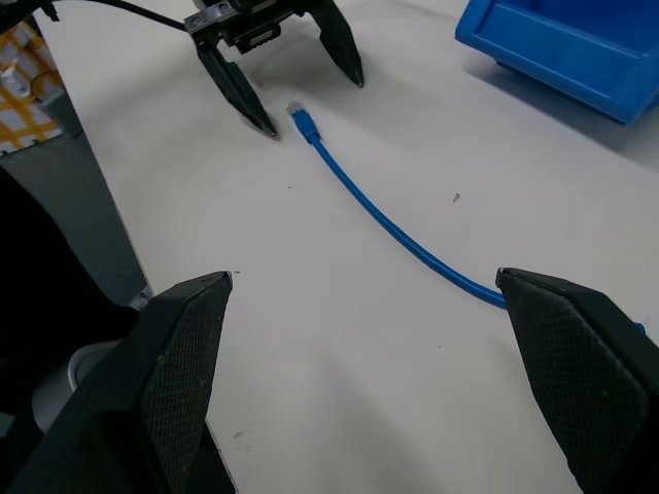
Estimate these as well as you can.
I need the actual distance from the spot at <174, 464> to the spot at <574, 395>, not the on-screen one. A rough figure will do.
Around 0.07 m

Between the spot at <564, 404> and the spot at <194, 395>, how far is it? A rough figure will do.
Around 0.07 m

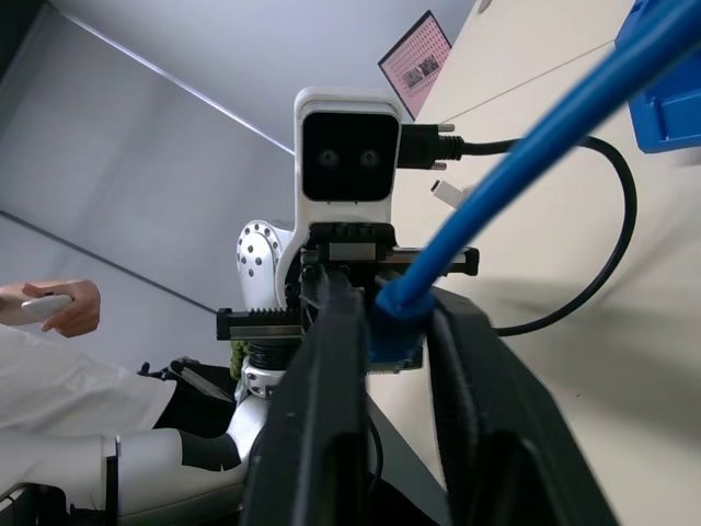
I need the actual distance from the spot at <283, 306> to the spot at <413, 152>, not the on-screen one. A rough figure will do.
Around 0.09 m

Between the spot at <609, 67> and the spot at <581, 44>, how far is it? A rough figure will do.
Around 0.44 m

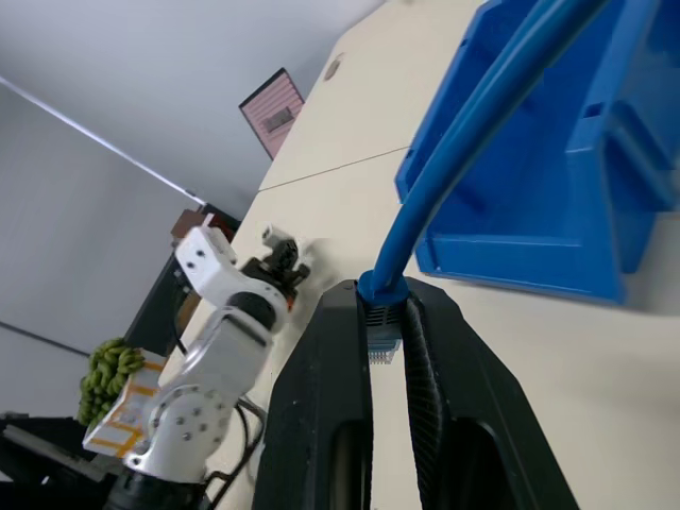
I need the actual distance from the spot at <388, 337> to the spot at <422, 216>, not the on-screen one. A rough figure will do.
Around 0.03 m

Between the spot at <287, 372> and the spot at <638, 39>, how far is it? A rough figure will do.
Around 0.18 m

